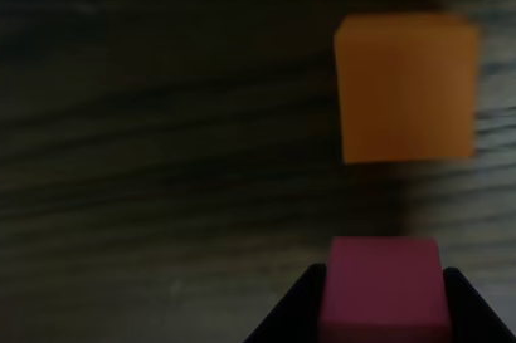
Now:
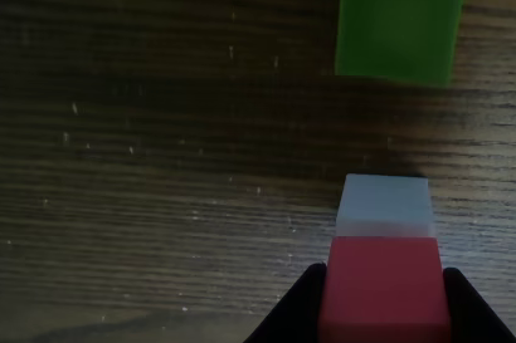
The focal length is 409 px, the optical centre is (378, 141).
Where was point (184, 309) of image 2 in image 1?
[90, 12]
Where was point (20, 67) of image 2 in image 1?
out of view
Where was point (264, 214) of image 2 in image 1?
out of view
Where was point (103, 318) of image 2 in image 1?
out of view
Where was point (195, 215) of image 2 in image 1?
out of view
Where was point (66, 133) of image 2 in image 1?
out of view
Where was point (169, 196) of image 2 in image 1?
out of view
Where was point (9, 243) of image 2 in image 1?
out of view
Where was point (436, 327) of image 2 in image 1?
on the gripper
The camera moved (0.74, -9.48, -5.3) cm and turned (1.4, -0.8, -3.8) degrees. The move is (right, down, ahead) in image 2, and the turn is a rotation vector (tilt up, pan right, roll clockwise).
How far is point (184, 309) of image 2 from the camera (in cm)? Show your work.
In image 1: (90, 12)
Lens distortion: small
Without the rotation = (90, 12) rotated by (-1.4, 0.8, 3.8) degrees = (109, 6)
Disparity in y = 6 - 309 = -303 px
Pixels from centre = 6 - 141 = -135 px
Depth = (focal length · move down - pixels from centre · move ahead) / disparity = (409 · (-9.48) - (-135) · (-5.3)) / (-303) = (-3877.32 - 715.5) / (-303) = -4592.82 / (-303) = 15.2 cm
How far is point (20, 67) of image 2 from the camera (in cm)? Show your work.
In image 1: out of view, so can't triangulate
Estimated depth ≈ 11.9 cm
